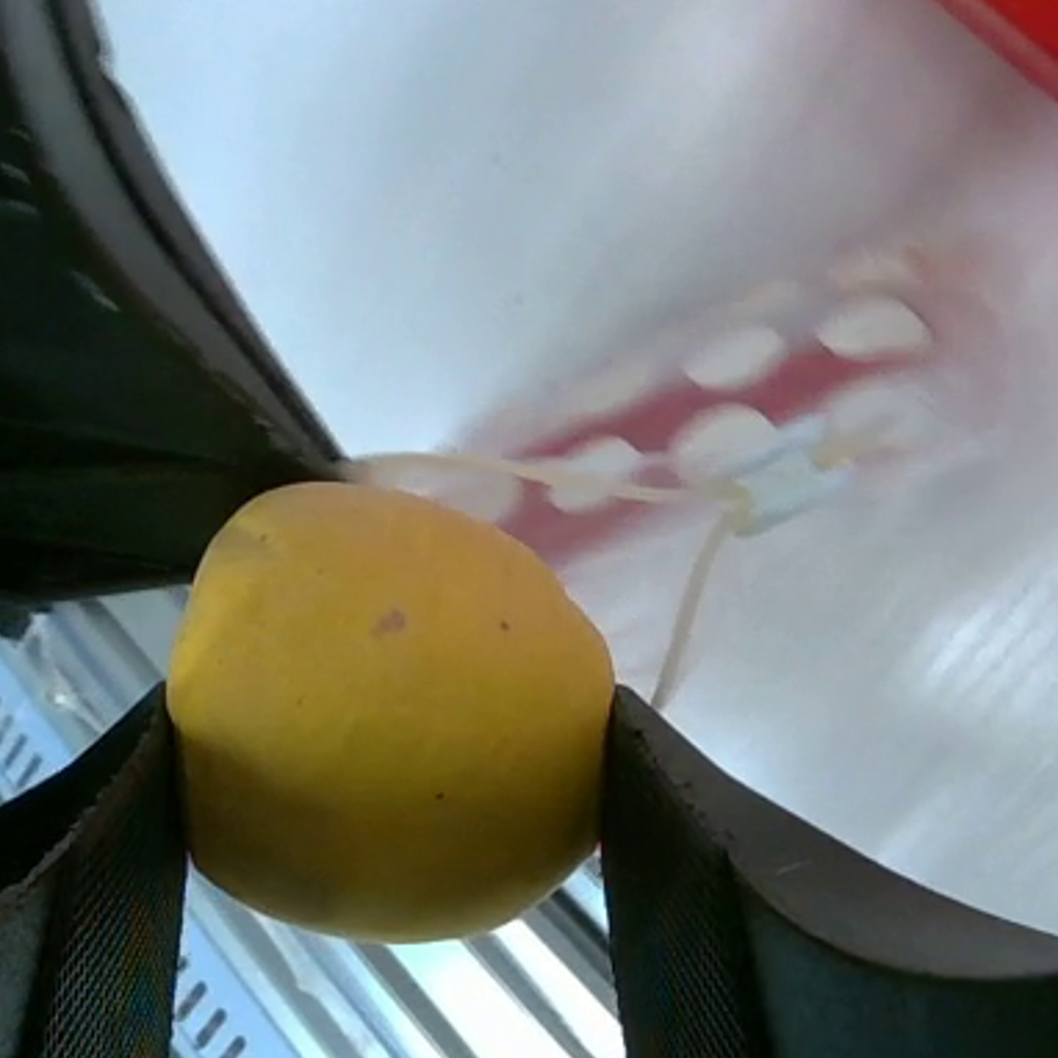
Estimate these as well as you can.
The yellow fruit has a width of 56 mm.
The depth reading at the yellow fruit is 129 mm.
